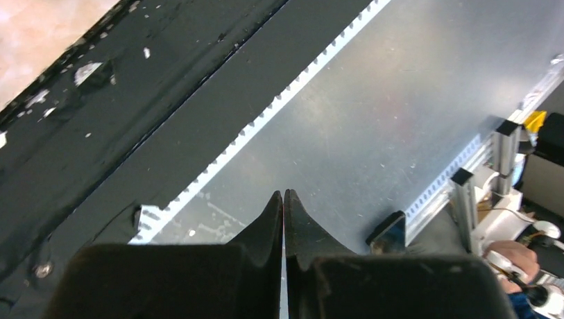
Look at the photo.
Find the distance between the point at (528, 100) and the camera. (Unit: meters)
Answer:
About 0.57 m.
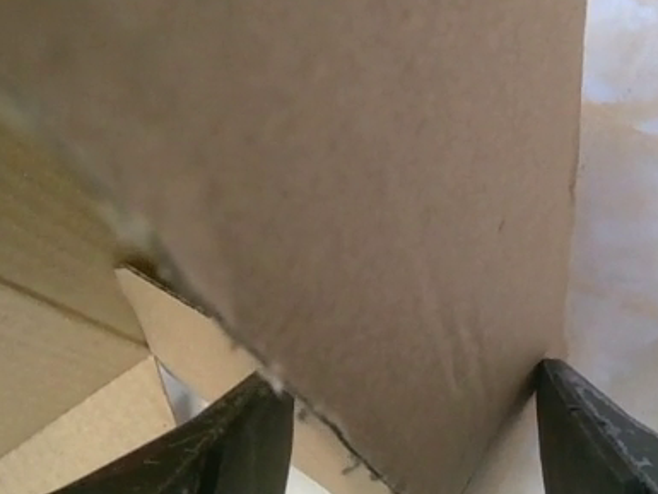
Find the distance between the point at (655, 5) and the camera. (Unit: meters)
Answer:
About 0.17 m.
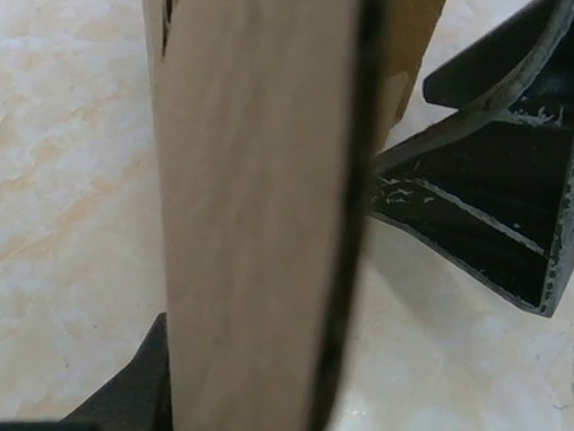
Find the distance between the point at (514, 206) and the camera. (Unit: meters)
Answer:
About 0.19 m.
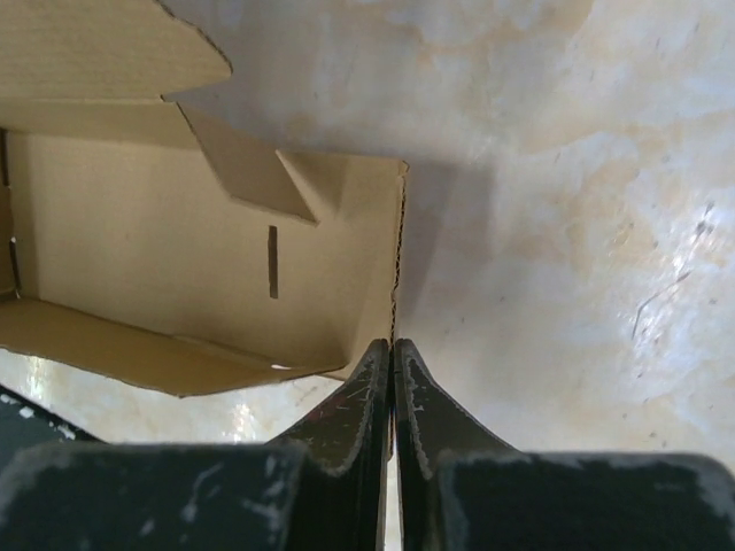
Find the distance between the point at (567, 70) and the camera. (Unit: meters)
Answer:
About 0.17 m.
